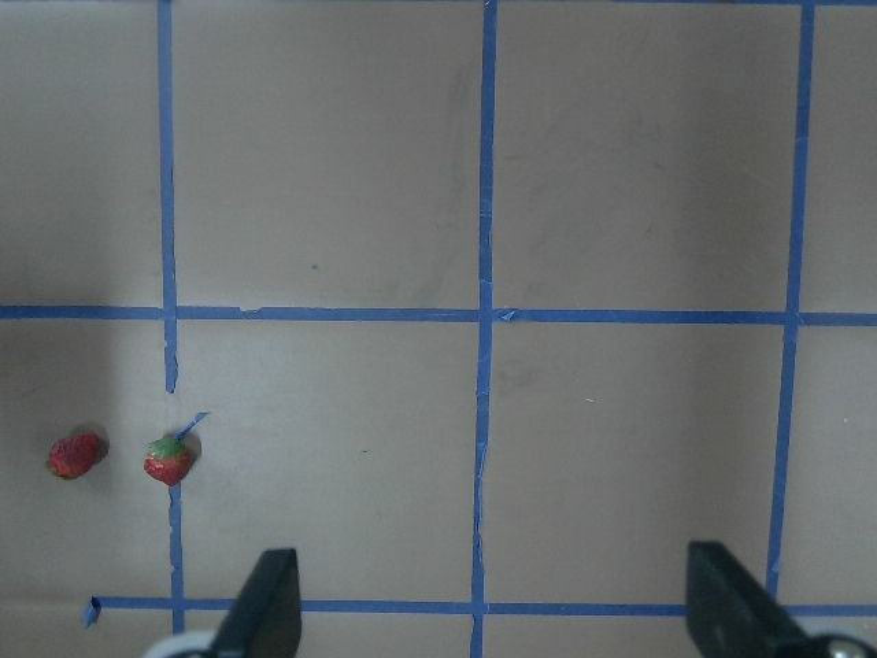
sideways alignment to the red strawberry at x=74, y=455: left by 29.1 cm
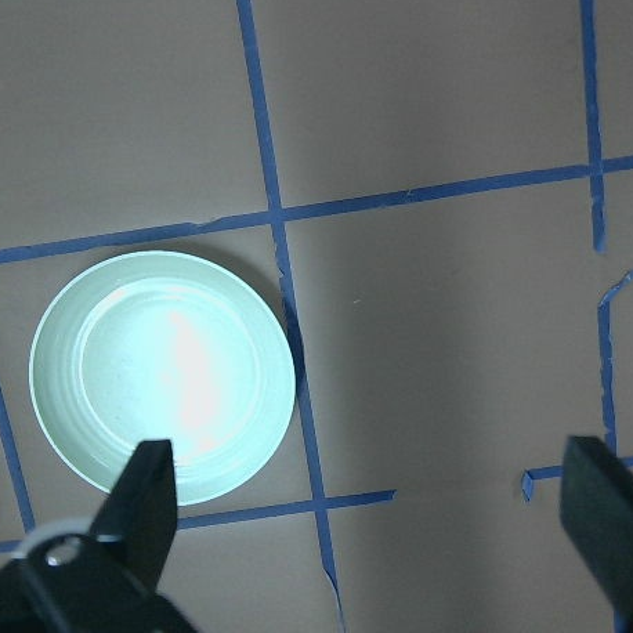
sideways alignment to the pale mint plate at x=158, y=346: left by 14.3 cm
